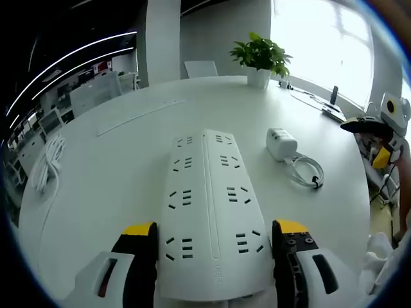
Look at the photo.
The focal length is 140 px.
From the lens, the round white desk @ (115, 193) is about 14.4 cm away.
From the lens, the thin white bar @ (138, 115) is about 34.2 cm away.
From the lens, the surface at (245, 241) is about 8.5 cm away.
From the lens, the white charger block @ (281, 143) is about 17.4 cm away.
